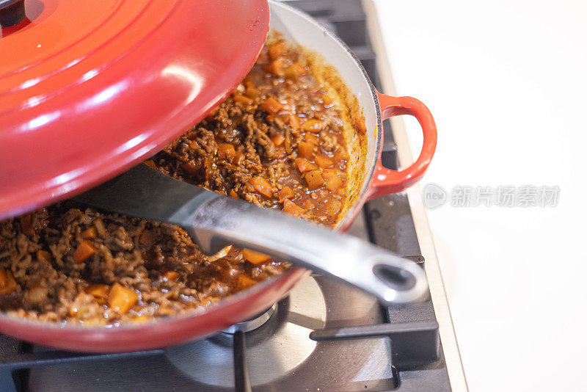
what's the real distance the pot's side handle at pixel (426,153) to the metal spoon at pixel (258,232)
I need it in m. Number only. 0.17
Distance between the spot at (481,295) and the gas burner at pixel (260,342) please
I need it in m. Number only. 0.20
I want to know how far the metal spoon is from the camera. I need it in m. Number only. 0.58
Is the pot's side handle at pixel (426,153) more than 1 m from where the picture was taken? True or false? false
